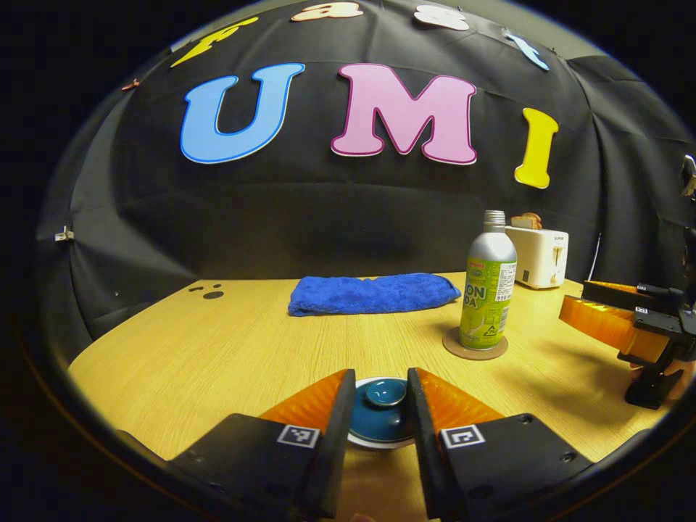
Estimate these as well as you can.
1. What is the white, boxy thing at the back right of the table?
A toaster
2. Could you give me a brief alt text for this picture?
Robot gripper over a wooden tabletop
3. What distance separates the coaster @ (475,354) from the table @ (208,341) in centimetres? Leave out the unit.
37.2
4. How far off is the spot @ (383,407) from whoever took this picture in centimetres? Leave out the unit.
10.2
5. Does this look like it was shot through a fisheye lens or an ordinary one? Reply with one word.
Fisheye
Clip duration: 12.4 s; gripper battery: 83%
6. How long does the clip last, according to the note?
The clip lasts 12.4 s.
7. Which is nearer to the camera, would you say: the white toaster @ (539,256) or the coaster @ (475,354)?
coaster
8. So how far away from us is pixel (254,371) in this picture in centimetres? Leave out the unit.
22.8
